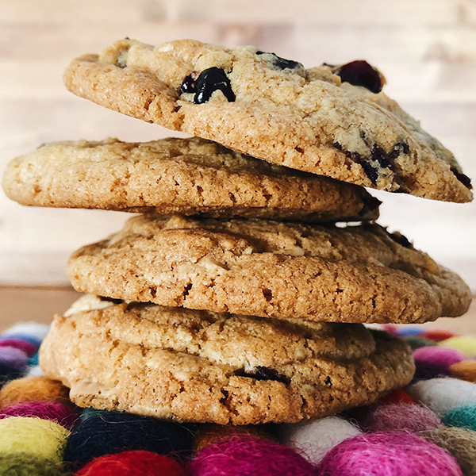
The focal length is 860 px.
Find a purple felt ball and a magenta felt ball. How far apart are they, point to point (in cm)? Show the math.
Purple felt ball: pixel (400, 418), depth ≈ 17.1 cm
Magenta felt ball: pixel (387, 457), depth ≈ 14.4 cm
Offset across the image ≈ 0.7 cm
Depth offset = 17.1 - 14.4 = 2.7 cm
Straight-line distance = √(offset across the image² + depth offset²) = √(0.7² + 2.7²) = 2.8 cm
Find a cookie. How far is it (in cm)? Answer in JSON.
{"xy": [274, 113], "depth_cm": 16.0}
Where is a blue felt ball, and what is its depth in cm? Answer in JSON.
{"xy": [124, 437], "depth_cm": 15.5}
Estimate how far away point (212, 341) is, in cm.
17.2
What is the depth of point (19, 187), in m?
0.181
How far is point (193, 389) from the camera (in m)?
0.163
